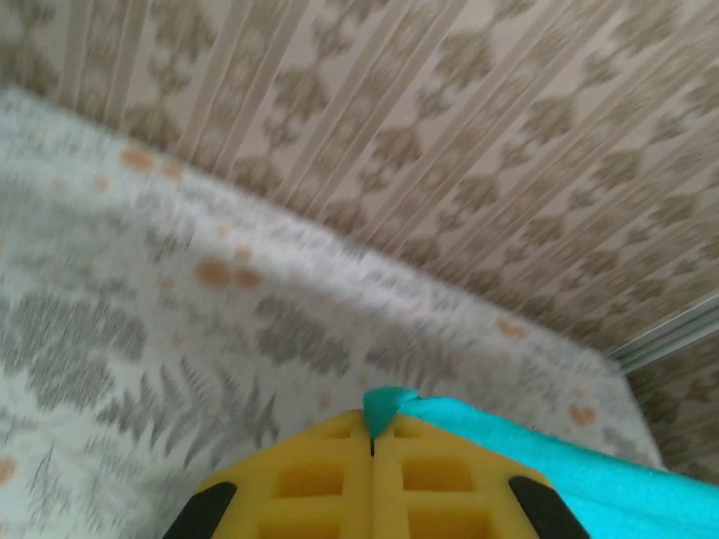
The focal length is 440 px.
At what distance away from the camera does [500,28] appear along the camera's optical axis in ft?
1.549

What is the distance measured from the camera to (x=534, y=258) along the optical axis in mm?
734

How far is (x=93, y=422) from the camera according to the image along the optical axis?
1.125ft

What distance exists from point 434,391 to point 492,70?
0.400m

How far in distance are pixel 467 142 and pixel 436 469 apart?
55.3 centimetres

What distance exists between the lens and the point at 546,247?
0.715m

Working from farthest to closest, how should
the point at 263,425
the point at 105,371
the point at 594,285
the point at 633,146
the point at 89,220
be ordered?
the point at 594,285 → the point at 633,146 → the point at 89,220 → the point at 263,425 → the point at 105,371

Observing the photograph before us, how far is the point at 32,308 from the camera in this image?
368 millimetres

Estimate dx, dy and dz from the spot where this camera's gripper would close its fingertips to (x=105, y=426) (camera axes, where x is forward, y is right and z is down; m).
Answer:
(0.251, -0.208, 0.090)

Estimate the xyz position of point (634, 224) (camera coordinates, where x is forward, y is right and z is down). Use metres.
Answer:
(0.681, 0.425, -0.073)

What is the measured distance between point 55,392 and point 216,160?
34.8 centimetres

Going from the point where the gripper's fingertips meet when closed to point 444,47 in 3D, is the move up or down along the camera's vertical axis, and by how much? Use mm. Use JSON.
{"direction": "up", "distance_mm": 283}

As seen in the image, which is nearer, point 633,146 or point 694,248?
point 633,146

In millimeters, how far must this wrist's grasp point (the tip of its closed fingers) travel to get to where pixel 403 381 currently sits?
472

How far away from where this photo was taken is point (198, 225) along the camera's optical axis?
0.522m

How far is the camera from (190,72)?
0.501m

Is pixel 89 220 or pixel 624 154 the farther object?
pixel 624 154

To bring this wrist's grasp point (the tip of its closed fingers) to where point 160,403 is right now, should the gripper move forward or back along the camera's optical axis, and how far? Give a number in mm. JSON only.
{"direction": "forward", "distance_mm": 284}

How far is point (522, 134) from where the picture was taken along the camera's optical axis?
565mm

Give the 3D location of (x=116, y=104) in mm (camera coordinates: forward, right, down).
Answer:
(527, -300, -201)

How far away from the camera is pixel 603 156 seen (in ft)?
1.941

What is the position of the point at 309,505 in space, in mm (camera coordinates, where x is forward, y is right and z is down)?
(60, -7, 32)

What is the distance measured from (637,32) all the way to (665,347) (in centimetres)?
65.6

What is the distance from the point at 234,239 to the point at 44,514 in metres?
0.323

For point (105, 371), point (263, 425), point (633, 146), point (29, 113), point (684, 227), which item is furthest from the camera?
point (684, 227)

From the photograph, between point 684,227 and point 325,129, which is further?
point 684,227

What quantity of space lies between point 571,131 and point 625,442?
54.0cm
